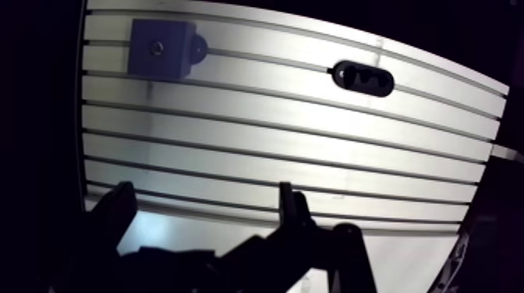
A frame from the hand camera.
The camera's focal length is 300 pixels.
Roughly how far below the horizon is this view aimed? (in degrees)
70
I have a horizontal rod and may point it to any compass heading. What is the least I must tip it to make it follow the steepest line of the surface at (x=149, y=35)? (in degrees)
0
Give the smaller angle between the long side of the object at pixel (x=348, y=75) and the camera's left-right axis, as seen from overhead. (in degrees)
9
